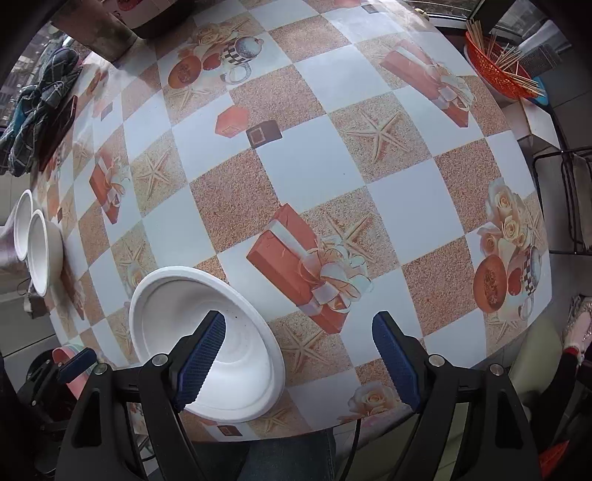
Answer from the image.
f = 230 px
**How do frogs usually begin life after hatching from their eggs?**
Most frogs begin life as tadpoles that swim in water.

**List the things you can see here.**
A white bowl, more white dishes at the left edge, a patterned tablecloth, two gripper fingers, a dark checked cloth and a red basket holding thin sticks.

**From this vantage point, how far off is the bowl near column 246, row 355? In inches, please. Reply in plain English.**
I'd say 7.4 in.

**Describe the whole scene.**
A table is covered with a white and tan checked cloth printed with gift boxes, starfish and flowers. A white bowl sits near the gripper's fingers, and more white dishes stand at the left edge by a dark checked cloth. In the top right, beyond the table, there is a red basket with thin sticks in it.

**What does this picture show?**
A gripper's two dark fingers reach over a table with a checked, patterned tablecloth, next to a white bowl.

